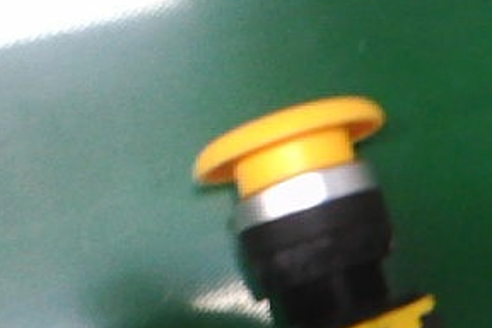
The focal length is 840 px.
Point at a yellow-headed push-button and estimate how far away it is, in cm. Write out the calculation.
Location: (301, 139)
Edge pixels: (195, 176), (382, 112)
Size in pixels = √((382 - 195)² + (176 - 112)²) = 198 px
Real size ≈ 4.0 cm
Depth = focal length × real size / size in pixels = 840 × 4.0 / 198 = 17.0 cm
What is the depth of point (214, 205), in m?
0.18
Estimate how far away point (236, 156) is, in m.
0.16
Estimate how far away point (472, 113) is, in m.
0.19
